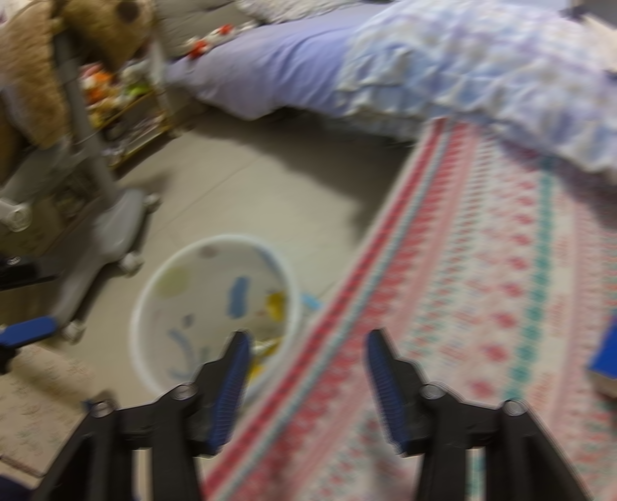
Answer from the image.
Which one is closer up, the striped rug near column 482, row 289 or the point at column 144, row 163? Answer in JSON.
{"value": "striped rug near column 482, row 289"}
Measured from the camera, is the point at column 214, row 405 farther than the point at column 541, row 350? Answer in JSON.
{"value": false}
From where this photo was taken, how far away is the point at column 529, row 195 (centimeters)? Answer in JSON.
{"value_cm": 23.6}
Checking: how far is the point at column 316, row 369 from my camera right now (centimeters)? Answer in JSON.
{"value_cm": 18.9}
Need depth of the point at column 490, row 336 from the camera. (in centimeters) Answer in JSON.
{"value_cm": 17.2}
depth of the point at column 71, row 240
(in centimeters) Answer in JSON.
{"value_cm": 81.5}
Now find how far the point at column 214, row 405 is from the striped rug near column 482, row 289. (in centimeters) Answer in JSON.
{"value_cm": 20.6}
